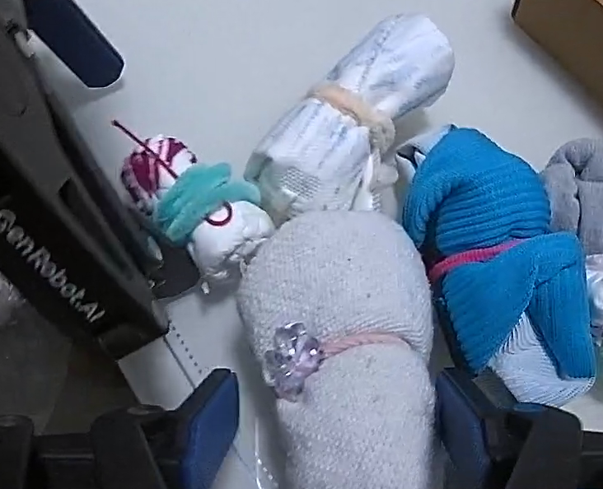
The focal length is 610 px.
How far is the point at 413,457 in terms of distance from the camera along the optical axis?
111 mm

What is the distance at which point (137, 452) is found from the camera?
0.082 meters

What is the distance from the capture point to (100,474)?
0.252 feet

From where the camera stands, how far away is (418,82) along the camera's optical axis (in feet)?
0.571

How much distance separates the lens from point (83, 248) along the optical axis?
0.374ft

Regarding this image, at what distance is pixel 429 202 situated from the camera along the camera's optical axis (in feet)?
0.492

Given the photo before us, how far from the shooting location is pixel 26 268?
11.2 centimetres

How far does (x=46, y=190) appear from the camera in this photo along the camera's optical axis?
10.6 centimetres

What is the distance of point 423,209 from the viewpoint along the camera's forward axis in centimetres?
15.0

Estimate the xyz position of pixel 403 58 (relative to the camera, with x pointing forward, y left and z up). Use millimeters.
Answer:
(173, -30, 55)
